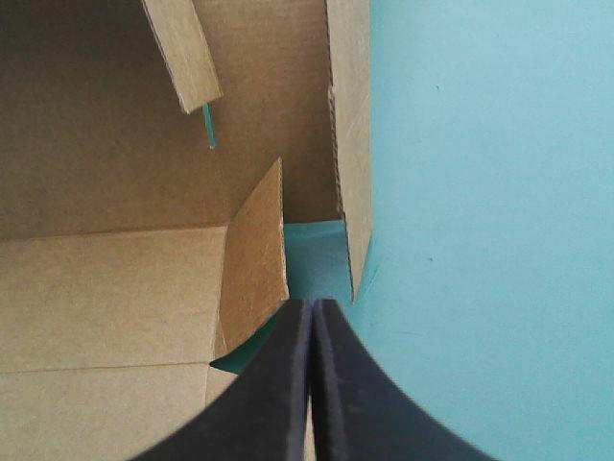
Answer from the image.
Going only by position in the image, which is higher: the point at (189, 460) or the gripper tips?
In the image, the gripper tips appear higher than the point at (189, 460).

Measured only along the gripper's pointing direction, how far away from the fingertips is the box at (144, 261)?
0.206 m more.

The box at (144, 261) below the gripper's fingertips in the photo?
No.

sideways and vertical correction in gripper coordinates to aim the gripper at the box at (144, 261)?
It's 0.119 m to the left and 0.085 m down in the gripper's frame.

